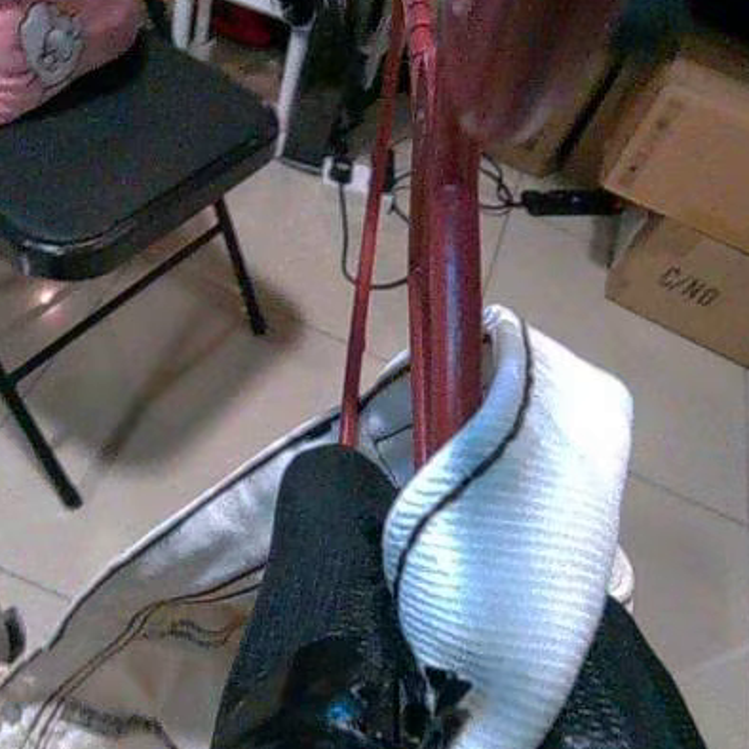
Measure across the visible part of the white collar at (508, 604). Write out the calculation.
Actual size ≈ 1.7 cm
Edges: (388, 584), (600, 620)
Size in pixels = sqrt((600 - 388)^2 + (620 - 584)^2) = 215 px
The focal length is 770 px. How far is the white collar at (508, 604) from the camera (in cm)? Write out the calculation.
Depth = focal length * actual size / size in pixels = 770 * 1.7 / 215 = 6.1 cm
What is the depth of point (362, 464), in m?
0.079
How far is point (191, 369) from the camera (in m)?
1.151
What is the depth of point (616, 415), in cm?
7.1
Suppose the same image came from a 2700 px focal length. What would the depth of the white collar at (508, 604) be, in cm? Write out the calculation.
Depth = focal length * actual size / size in pixels = 2700 * 1.7 / 215 = 21.3 cm
